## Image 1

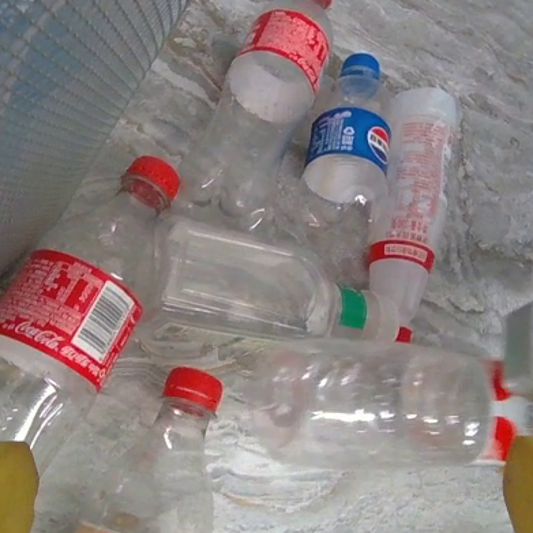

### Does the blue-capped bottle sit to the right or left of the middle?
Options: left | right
right

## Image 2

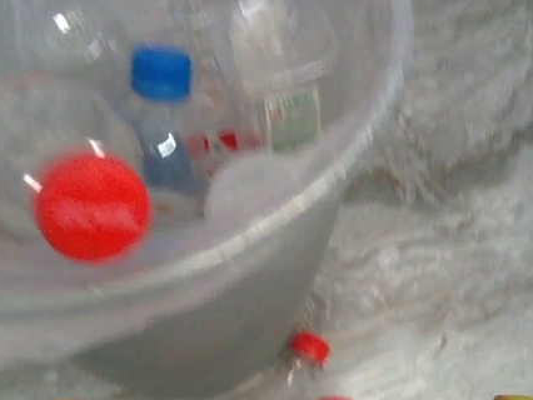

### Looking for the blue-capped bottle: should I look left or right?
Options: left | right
left

